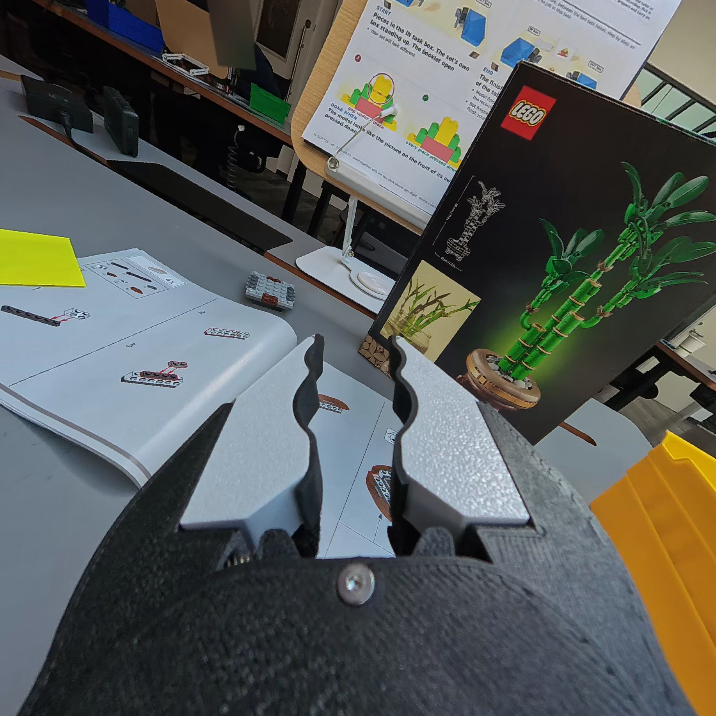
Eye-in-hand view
**Give the 3D distance separating the open instruction booklet at (148, 354) and point (107, 18). Use m.**
about 2.485 metres

**quick check: the yellow bin wall at (683, 537) or point (122, 22) closer to cam?**
the yellow bin wall at (683, 537)

**depth from camera for the yellow sheet at (27, 257)
Use m.**
about 0.247 metres

**Need the farther of point (471, 540) and point (688, 652) from the camera.**
point (688, 652)

**How far is the open instruction booklet at (148, 354) from me, looking through this camera? Use m.**
about 0.222 metres

**How far away from the viewer does point (132, 197) sit? Use m.**
about 0.398 metres

**Compute the depth of point (107, 18) in camera coordinates. Use m.**
about 1.638 metres

